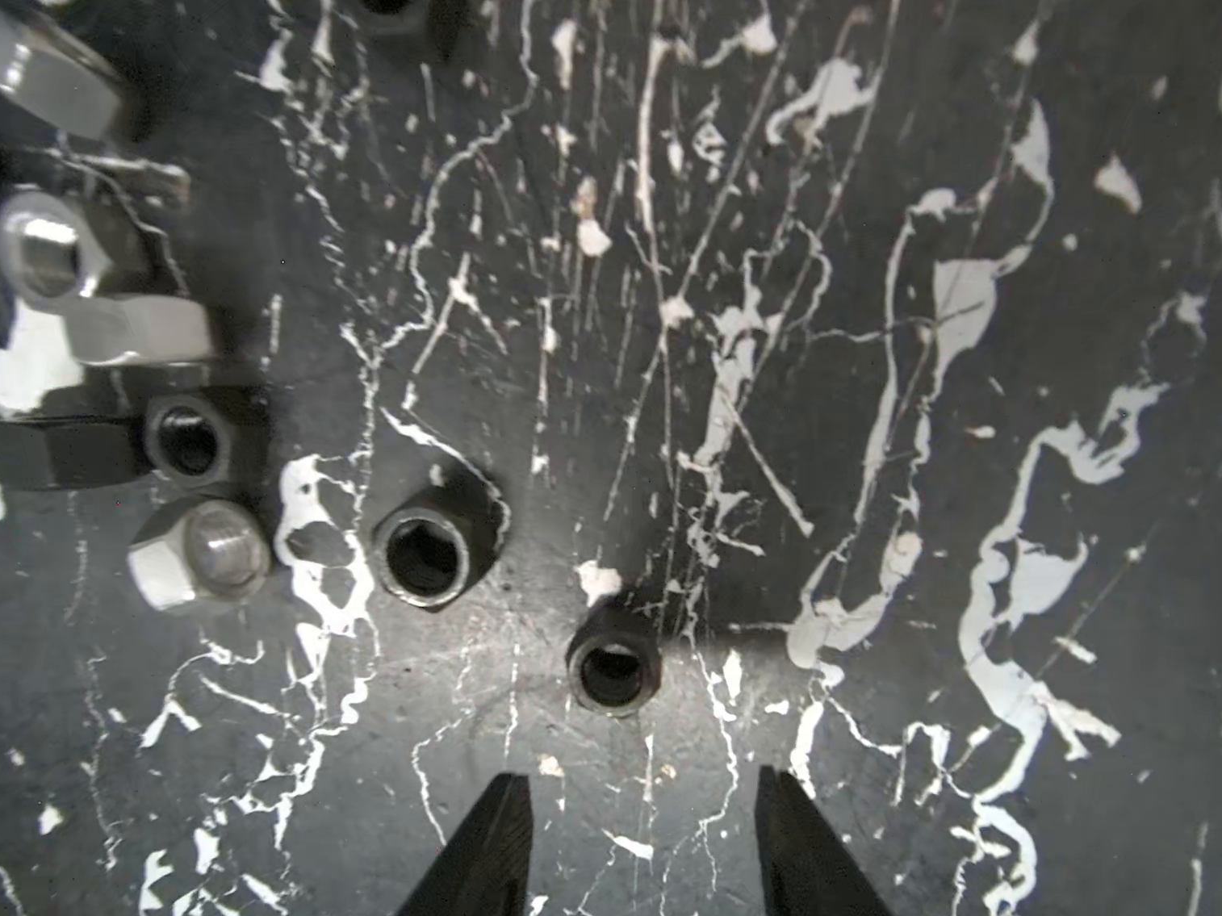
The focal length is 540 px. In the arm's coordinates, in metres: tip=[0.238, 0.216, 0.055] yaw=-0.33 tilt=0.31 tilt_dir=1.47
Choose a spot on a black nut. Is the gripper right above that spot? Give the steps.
Black nut: at (616, 664)
Going straight down, the gripper lands at: (658, 703)
Error right in the picture ≈ -0.010 m
Error up in the picture ≈ 0.005 m
Picture right, in the arm's axes = (cos(yaw), sin(yaw)) = (cos(-0.33), sin(-0.33)) = (0.946, -0.324)
Picture up, in the arm's axes = (-sin(yaw), cos(yaw)) = (0.324, 0.946)
Move = error right × picture right + error up × picture up = -0.010 × (0.946, -0.324) + 0.005 × (0.324, 0.946) = (-0.008, 0.008) m
New position = tip + move = (0.238, 0.216) + (-0.008, 0.008) = (0.230, 0.224) m
Distance to move = √((-0.008)² + 0.008²) = 0.011 m
Lined up (within 0.02 m)? 0.011 < 0.02, so yes
